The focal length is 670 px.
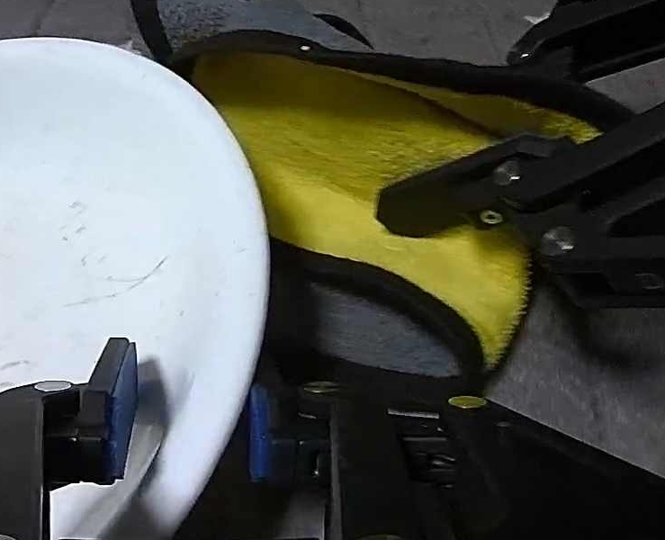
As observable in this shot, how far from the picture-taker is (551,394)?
0.17 m

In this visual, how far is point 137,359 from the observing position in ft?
0.50

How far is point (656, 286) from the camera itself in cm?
11.5

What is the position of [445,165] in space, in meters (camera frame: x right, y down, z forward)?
(0.028, -0.024, 0.159)

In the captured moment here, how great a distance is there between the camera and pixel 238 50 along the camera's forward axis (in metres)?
0.17

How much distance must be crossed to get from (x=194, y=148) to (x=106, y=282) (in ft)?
0.14

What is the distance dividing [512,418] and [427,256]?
3.23 inches

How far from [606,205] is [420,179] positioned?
5.3cm

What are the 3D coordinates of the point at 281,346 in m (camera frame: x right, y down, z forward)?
(-0.013, 0.020, 0.175)

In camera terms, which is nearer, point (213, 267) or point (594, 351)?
point (213, 267)

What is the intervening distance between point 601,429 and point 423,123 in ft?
0.30

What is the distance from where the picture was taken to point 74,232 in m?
0.18

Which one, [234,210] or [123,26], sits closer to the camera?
[234,210]

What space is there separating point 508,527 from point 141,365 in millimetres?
103

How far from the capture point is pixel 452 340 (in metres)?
0.16

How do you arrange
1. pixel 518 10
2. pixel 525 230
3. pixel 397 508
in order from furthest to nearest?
pixel 518 10 > pixel 525 230 > pixel 397 508

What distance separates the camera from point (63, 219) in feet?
0.61

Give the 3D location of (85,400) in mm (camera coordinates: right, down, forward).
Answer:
(-41, 23, 106)

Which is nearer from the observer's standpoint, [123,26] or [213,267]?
[213,267]

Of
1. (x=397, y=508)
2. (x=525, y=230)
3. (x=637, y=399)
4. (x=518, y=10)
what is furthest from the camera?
(x=518, y=10)

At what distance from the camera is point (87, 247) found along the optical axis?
0.18 metres

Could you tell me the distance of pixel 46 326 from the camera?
0.17 m

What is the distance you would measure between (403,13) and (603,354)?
0.18 metres
